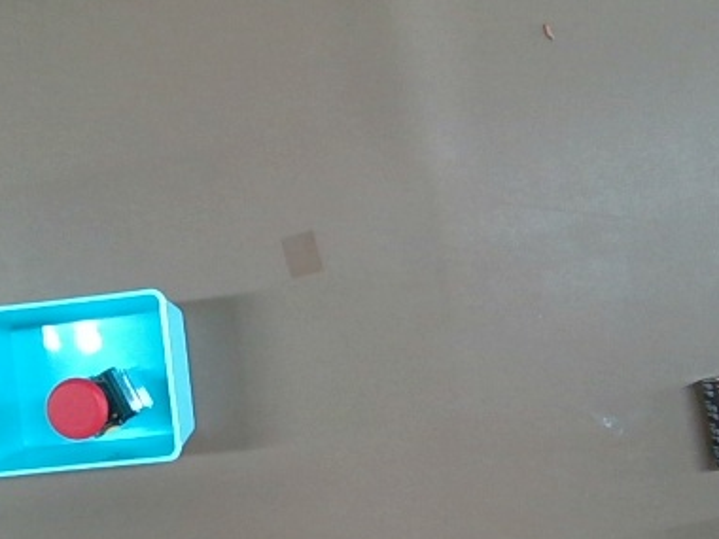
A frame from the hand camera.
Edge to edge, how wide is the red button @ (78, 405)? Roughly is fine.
4 centimeters wide.

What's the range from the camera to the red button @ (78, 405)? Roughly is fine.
I'd say 45 centimeters.

